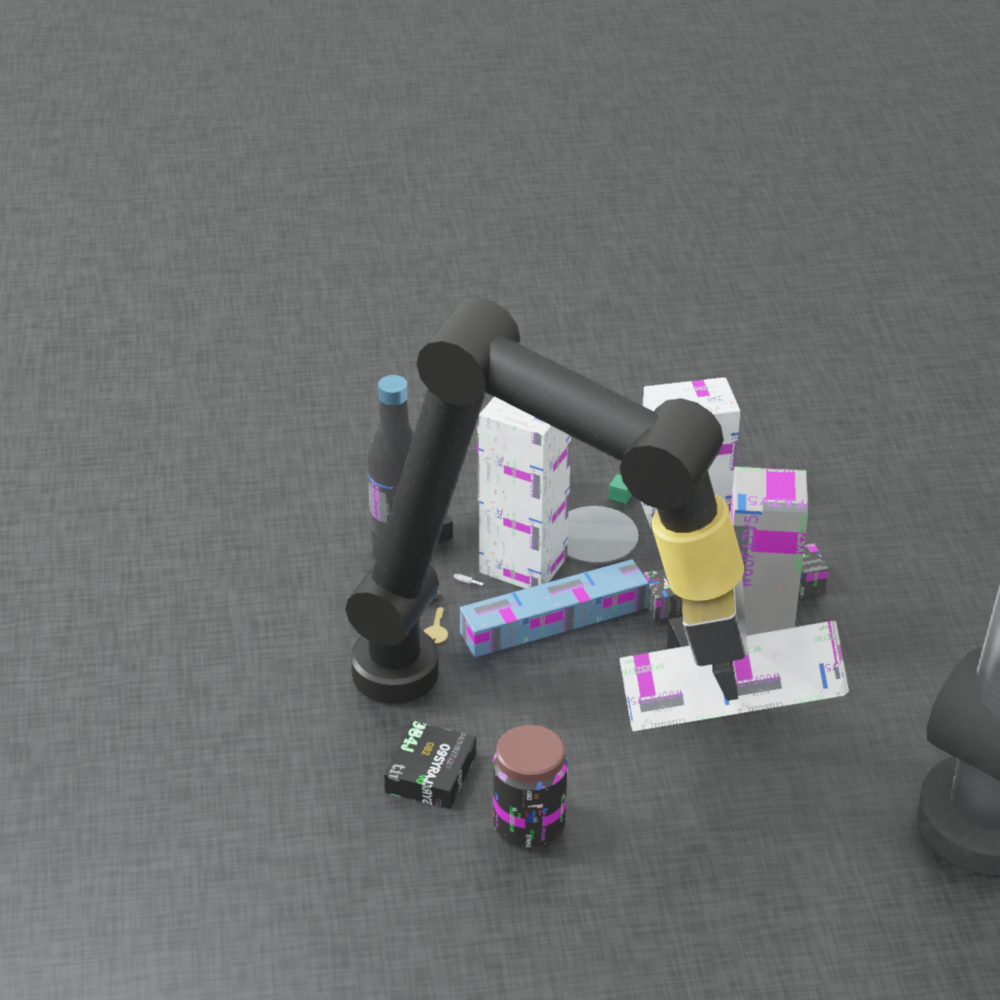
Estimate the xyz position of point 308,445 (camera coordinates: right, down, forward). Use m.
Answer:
(-0.225, -0.064, 2.687)

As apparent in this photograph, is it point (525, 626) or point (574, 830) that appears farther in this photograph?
point (525, 626)

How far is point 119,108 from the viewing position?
128.97 inches

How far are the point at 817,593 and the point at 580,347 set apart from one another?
0.515m

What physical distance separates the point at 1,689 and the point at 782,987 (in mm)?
862

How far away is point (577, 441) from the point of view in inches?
106.10

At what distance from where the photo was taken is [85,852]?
220.6 cm

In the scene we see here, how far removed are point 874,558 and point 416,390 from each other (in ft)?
1.964

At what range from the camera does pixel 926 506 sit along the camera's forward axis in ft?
8.552

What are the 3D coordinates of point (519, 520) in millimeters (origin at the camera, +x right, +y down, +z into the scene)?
(21, 22, 2439)

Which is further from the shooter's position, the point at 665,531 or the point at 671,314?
the point at 671,314

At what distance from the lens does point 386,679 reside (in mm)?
2340

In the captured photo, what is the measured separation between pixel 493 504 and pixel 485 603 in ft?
0.351

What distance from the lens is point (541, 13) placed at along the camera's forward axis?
3497mm

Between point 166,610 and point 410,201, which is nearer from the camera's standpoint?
point 166,610

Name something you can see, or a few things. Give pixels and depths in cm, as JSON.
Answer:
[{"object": "coaster", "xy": [600, 535], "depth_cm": 256.0}, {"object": "cube", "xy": [619, 490], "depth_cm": 259.8}]

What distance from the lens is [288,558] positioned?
2534 millimetres

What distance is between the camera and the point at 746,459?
2.670m
